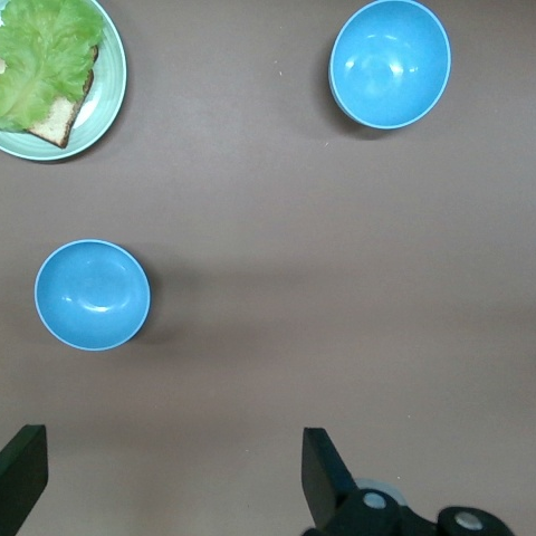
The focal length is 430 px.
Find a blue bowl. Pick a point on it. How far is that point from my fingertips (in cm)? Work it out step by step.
Where the fingertips would meet: at (177, 436), depth ~ 16.4 cm
Blue bowl: at (391, 58), depth ~ 50.6 cm
Ahead = object depth - fingertip depth = 50.6 - 16.4 = 34.2 cm
Right of the fingertips ~ 23.1 cm
Down from the fingertips ~ -31.5 cm
Total distance = sqrt(ahead**2 + right**2 + down**2) = sqrt(34.2**2 + 23.1**2 + (-31.5)**2) = 51.9 cm
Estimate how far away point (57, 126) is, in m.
0.496
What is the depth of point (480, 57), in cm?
51.9
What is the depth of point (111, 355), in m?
0.577
